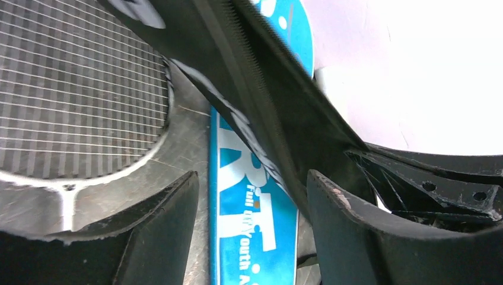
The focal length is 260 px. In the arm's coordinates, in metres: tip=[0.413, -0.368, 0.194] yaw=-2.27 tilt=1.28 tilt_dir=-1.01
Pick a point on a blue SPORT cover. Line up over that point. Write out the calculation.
Blue SPORT cover: pixel (250, 202)
Going straight down, the gripper lands at: (131, 193)
Error right in the picture: about 0.159 m
Error up in the picture: about -0.006 m
Picture right, in the arm's axes = (cos(yaw), sin(yaw)) = (cos(-2.27), sin(-2.27)) = (-0.644, -0.765)
Picture up, in the arm's axes = (-sin(yaw), cos(yaw)) = (0.765, -0.644)
Move = error right * picture right + error up * picture up = 0.159 * (-0.644, -0.765) + (-0.006) * (0.765, -0.644) = (-0.107, -0.118) m
Goal = tip + move = (0.413, -0.368) + (-0.107, -0.118) = (0.306, -0.486) m
Distance to move = sqrt((-0.107)^2 + (-0.118)^2) = 0.159 m
Lined up before moving (within 0.02 m)? 0.159 >= 0.02, so no
